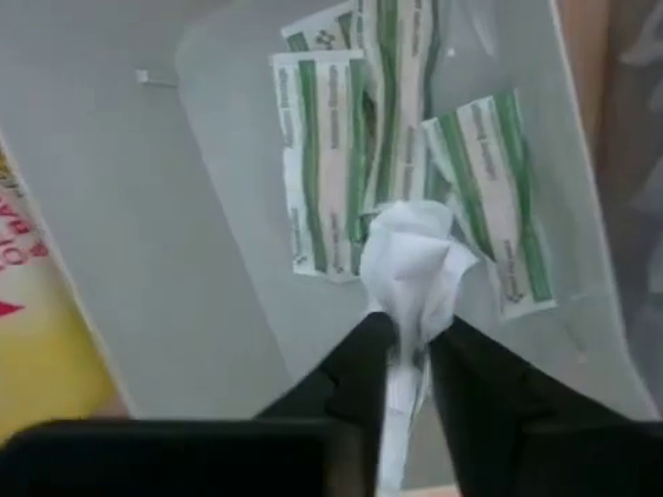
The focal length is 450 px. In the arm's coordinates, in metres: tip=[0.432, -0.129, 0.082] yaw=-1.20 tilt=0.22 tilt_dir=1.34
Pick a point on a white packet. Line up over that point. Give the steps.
White packet: at (319, 76)
Where the gripper would land: (406, 326)
Error right in the picture: about -0.041 m
Error up in the picture: about 0.068 m
Picture right, in the arm's axes = (cos(yaw), sin(yaw)) = (cos(-1.20), sin(-1.20)) = (0.362, -0.932)
Picture up, in the arm's axes = (-sin(yaw), cos(yaw)) = (0.932, 0.362)
Move = error right * picture right + error up * picture up = -0.041 * (0.362, -0.932) + 0.068 * (0.932, 0.362) = (0.049, 0.063) m
Goal = tip + move = (0.432, -0.129) + (0.049, 0.063) = (0.481, -0.066) m
Length of the move = sqrt(0.049^2 + 0.063^2) = 0.080 m
Lined up to begin with (within 0.02 m)? 0.080 >= 0.02, so no
